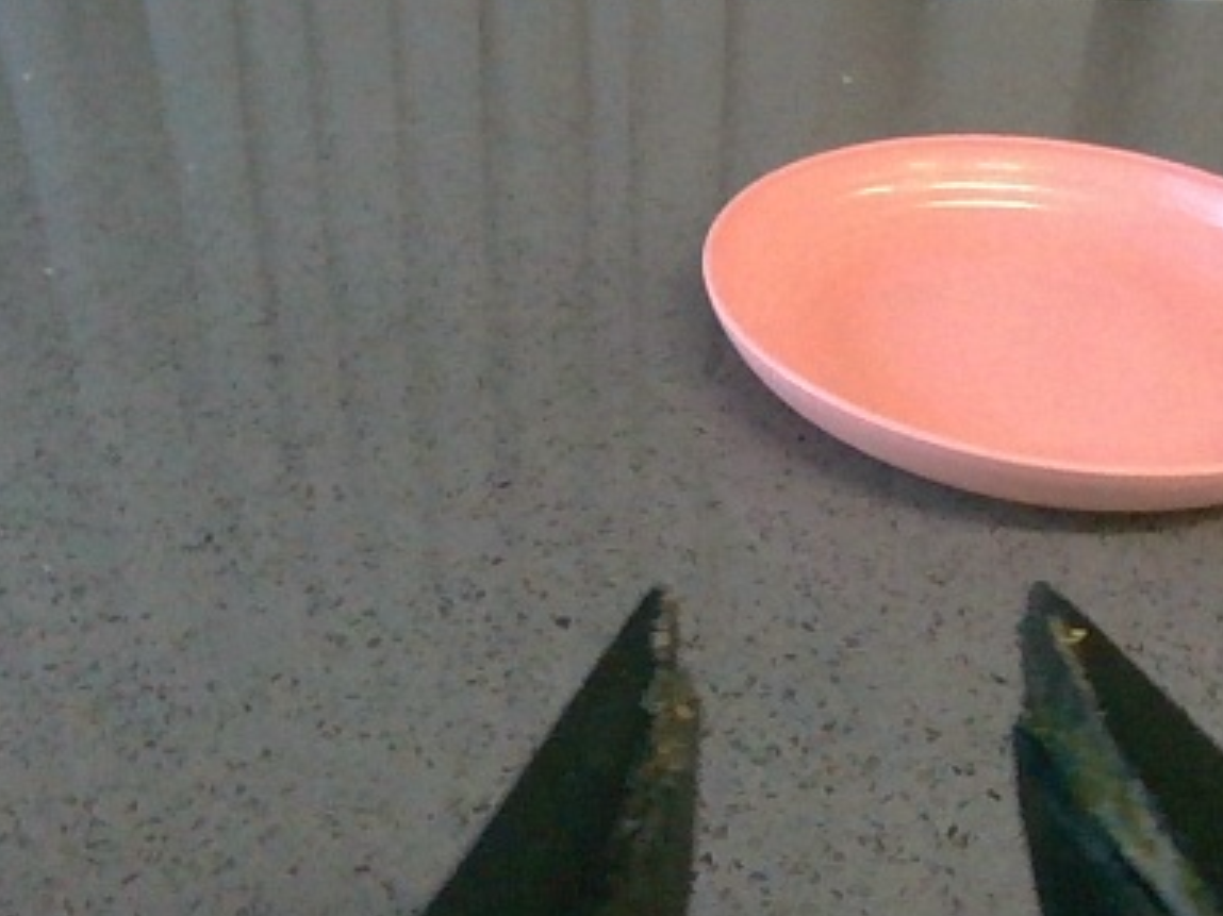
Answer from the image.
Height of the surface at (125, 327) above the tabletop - 0.0 inches
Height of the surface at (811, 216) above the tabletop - 0.7 inches
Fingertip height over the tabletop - 4.7 inches
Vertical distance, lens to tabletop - 7.4 inches
